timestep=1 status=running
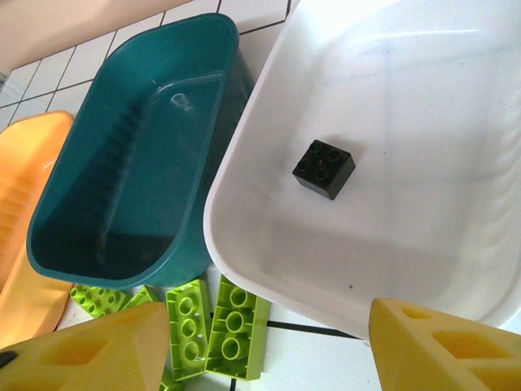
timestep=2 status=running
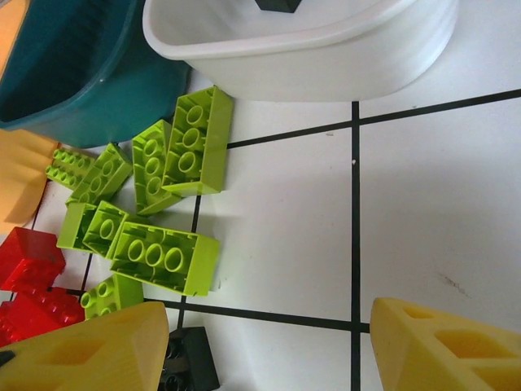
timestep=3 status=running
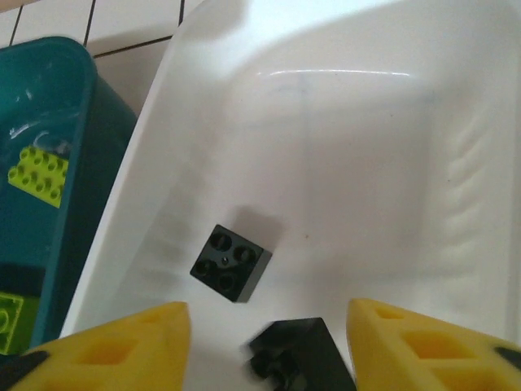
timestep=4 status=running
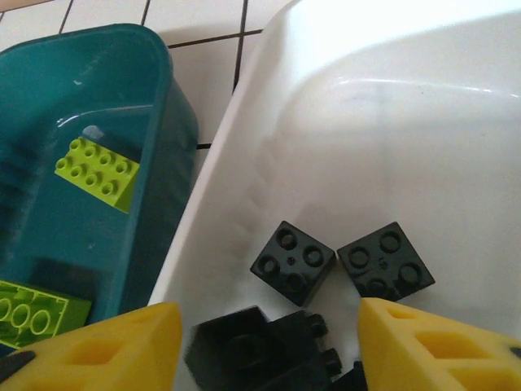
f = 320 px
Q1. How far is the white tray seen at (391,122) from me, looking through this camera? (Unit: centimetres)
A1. About 19.1 cm.

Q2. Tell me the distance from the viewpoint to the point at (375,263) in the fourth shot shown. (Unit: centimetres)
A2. About 14.6 cm.

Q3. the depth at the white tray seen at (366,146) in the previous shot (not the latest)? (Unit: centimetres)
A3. About 18.8 cm.

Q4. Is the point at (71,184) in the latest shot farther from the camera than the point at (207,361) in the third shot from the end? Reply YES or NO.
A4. YES.

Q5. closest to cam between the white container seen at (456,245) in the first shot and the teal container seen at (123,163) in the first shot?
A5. The white container.

